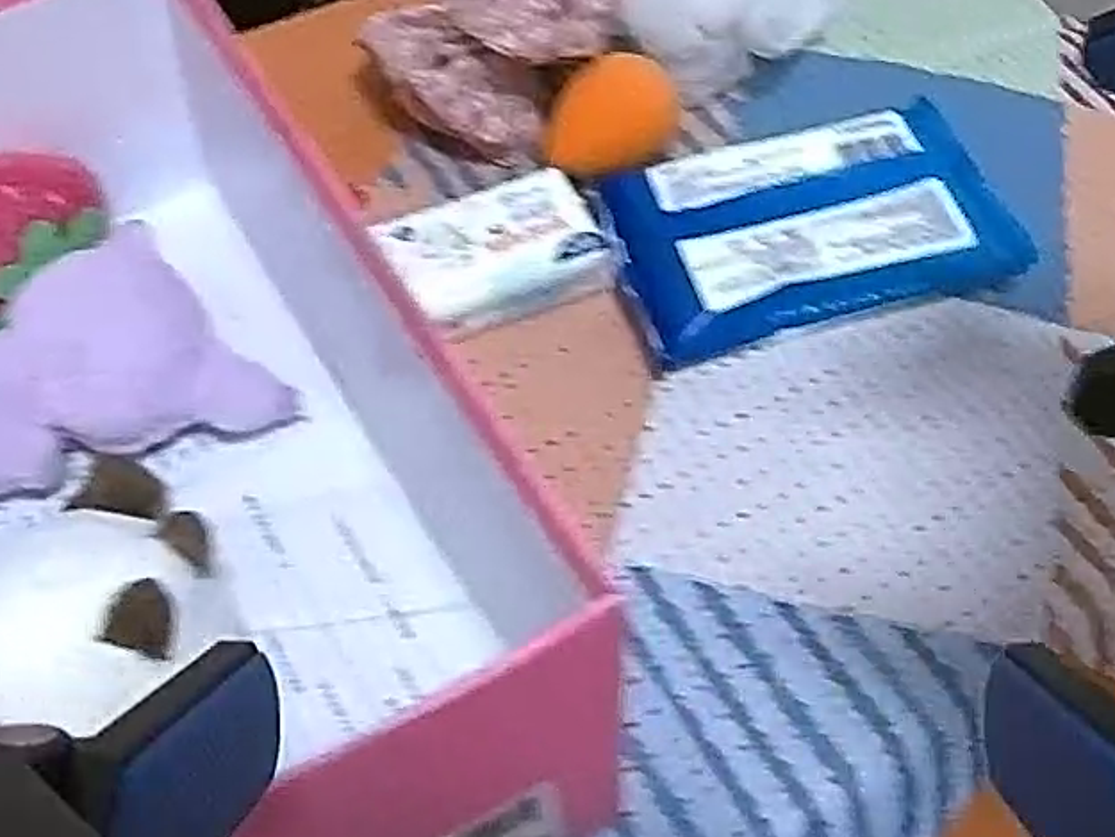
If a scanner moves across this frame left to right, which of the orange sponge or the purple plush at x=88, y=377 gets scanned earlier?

the purple plush

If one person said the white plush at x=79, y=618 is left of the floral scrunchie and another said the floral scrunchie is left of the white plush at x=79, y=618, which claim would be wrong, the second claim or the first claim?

the second claim

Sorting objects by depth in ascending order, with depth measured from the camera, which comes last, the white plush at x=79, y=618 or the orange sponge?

the orange sponge

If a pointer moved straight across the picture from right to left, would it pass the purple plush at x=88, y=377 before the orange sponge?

no

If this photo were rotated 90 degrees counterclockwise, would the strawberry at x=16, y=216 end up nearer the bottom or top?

bottom

